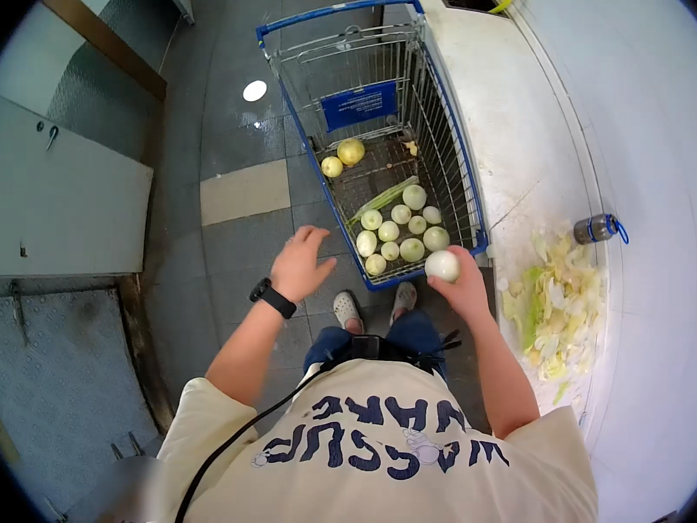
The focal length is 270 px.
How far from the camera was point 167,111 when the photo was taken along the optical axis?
1525 mm

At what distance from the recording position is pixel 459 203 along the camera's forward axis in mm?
772

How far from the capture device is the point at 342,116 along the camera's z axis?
0.843 m

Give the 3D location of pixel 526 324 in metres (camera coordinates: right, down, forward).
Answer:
(0.480, 0.175, 0.598)

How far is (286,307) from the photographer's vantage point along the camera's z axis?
391 millimetres

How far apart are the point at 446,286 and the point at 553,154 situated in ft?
2.058

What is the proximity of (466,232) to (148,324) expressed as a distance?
1922mm

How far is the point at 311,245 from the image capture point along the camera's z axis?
0.435 m

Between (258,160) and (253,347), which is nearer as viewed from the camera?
(253,347)

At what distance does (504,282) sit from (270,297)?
57.0 centimetres

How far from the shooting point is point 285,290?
0.394m

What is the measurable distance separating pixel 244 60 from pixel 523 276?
2074mm

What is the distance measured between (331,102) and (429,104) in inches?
12.61

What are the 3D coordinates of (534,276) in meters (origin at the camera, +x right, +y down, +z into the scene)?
(0.505, 0.043, 0.604)

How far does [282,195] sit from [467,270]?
1192 millimetres

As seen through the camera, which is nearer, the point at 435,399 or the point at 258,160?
the point at 435,399

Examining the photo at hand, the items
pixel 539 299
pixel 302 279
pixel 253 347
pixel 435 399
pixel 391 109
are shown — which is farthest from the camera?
pixel 391 109

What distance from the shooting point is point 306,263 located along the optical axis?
414mm

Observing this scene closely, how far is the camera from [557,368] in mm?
579

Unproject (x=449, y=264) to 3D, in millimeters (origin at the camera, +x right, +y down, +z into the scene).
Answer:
(185, 6, 467)

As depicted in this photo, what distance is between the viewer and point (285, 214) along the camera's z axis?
1434 mm

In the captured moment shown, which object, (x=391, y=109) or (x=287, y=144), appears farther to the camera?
(x=287, y=144)

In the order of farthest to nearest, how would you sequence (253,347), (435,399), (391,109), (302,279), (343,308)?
(343,308) → (391,109) → (302,279) → (253,347) → (435,399)
